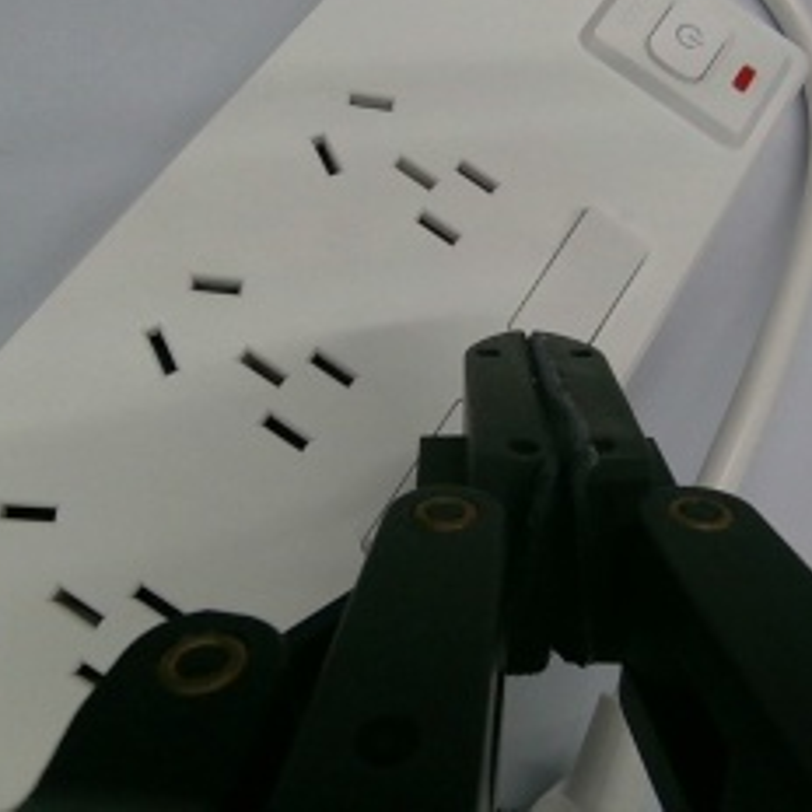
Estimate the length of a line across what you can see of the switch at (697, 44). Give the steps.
Real size ≈ 1.3 cm
Edges: (664, 22), (716, 57)
Size in pixels = √((716 − 664)² + (57 − 22)²) = 63 px
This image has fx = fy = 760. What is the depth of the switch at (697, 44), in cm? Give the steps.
Depth = focal length × real size / size in pixels = 760 × 1.3 / 63 = 15.7 cm
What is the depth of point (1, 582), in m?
0.108
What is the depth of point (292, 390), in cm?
12.2
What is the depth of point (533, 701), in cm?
14.1
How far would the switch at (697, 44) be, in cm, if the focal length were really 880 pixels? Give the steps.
Depth = focal length × real size / size in pixels = 880 × 1.3 / 63 = 18.2 cm
